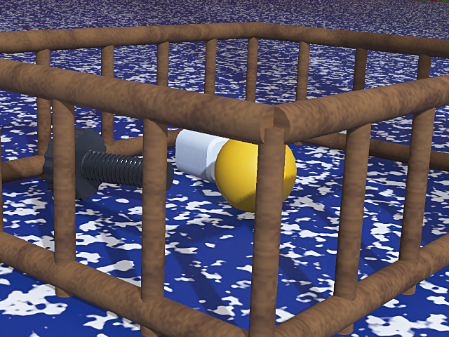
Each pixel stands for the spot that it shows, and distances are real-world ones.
line length the spot at (70, 88) to the spot at (116, 297): 2.9 inches
distance from camera to the spot at (116, 297): 10.5 inches
shallower of the spot at (203, 205) and the spot at (70, 88): the spot at (70, 88)
extra camera distance the spot at (92, 265) compared to the spot at (82, 279): 1.7 inches
real distance the spot at (402, 106) to the spot at (434, 102): 1.0 inches
